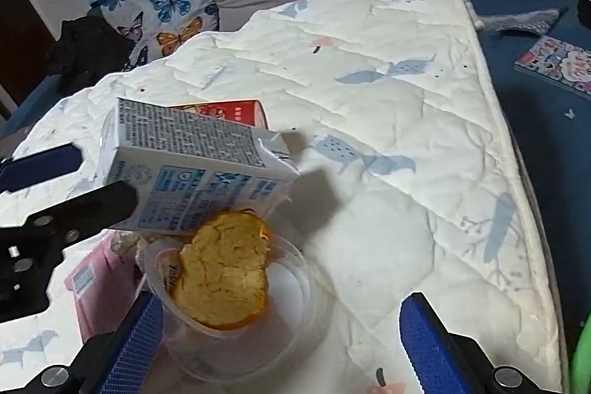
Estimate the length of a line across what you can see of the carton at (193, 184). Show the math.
True span ≈ 7.0 cm
Endpoints: (183, 234), (209, 116)
Apparent span = √((209 - 183)² + (234 - 116)²) = 121 px
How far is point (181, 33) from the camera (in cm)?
154.5
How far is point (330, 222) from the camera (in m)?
0.243
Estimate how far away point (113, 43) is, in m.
1.671
